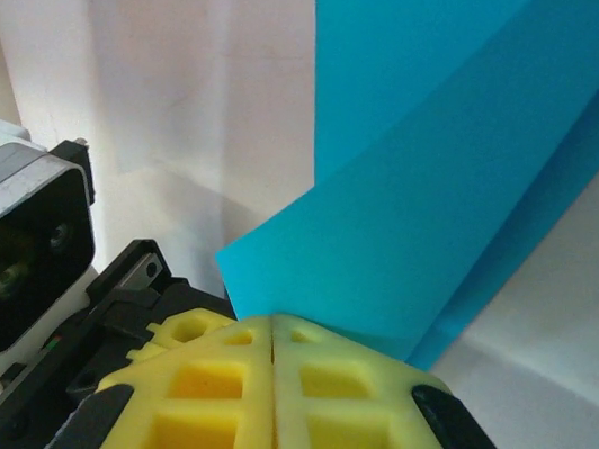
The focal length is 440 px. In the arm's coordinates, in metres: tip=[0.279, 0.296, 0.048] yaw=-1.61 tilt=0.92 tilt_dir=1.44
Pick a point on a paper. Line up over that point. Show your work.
Paper: at (473, 29)
Where the gripper would land: (387, 275)
Error right in the image ≈ 0.015 m
Error up in the image ≈ 0.062 m
Image right, in the arm's axes = (cos(yaw), sin(yaw)) = (cos(-1.61), sin(-1.61)) = (-0.039, -0.999)
Image up, in the arm's axes = (-sin(yaw), cos(yaw)) = (0.999, -0.039)
Move = error right * image right + error up * image up = 0.015 * (-0.039, -0.999) + 0.062 * (0.999, -0.039) = (0.061, -0.017) m
New position = tip + move = (0.279, 0.296) + (0.061, -0.017) = (0.340, 0.279) m
Length of the move = sqrt(0.061^2 + (-0.017)^2) = 0.063 m
Lined up to begin with (within 0.02 m)? 0.063 >= 0.02, so no
